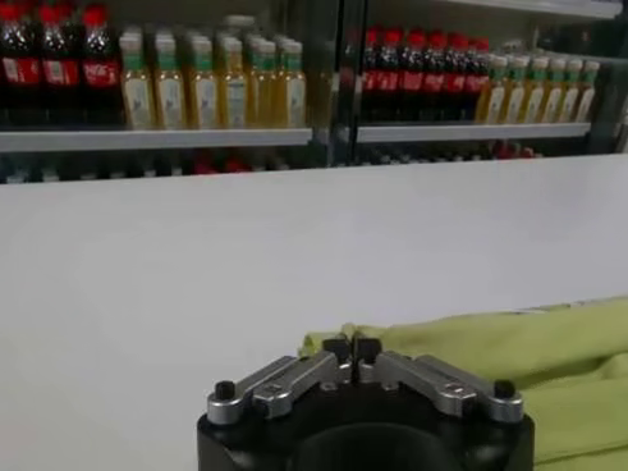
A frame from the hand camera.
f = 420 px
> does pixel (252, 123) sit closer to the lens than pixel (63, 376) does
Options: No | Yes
No
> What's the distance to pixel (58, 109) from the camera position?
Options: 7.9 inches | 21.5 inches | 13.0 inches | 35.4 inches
35.4 inches
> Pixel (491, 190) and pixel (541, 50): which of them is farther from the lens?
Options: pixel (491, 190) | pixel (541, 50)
pixel (541, 50)
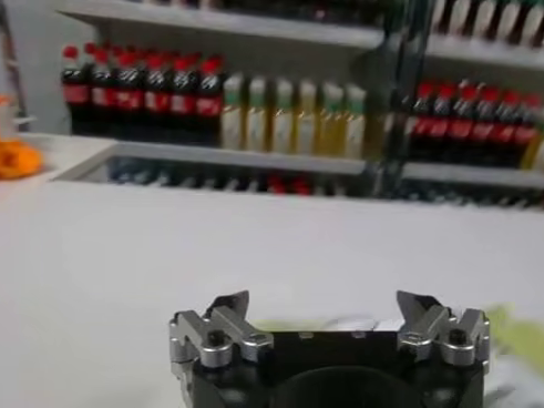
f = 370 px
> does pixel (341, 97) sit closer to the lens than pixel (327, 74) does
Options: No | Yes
Yes
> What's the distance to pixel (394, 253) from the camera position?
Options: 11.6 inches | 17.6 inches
17.6 inches
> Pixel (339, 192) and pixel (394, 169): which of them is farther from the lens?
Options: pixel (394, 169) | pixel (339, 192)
pixel (339, 192)
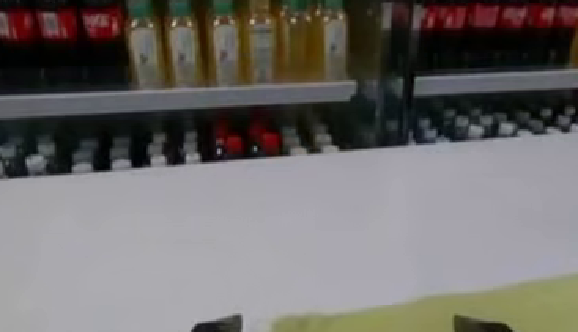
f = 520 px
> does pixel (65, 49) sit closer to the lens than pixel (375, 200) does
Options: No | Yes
No
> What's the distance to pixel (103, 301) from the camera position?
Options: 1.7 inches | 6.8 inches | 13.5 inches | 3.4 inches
13.5 inches
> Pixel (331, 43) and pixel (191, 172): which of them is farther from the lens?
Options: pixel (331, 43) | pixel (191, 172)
pixel (331, 43)
